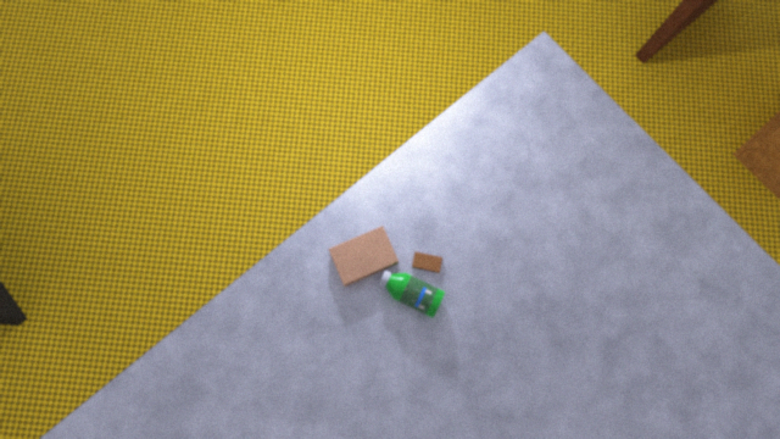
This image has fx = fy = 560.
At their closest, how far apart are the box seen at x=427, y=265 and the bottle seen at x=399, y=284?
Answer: 2.0 centimeters.
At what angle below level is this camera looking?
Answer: 77 deg.
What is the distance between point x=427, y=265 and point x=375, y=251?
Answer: 10.4 centimeters.
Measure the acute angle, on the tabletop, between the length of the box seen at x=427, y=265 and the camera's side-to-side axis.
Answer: 12 deg.
